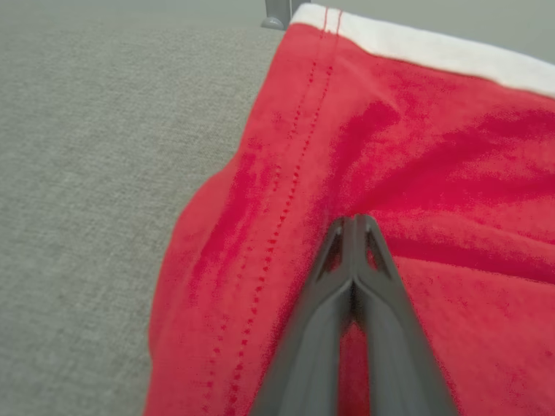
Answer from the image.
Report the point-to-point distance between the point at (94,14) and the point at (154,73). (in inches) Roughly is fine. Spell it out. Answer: Five inches.
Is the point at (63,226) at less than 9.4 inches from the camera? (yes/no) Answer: Yes.
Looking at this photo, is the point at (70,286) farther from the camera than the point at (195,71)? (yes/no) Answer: No.
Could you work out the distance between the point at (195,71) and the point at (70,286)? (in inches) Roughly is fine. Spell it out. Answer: Five inches.
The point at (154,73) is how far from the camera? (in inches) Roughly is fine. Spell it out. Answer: Eight inches.
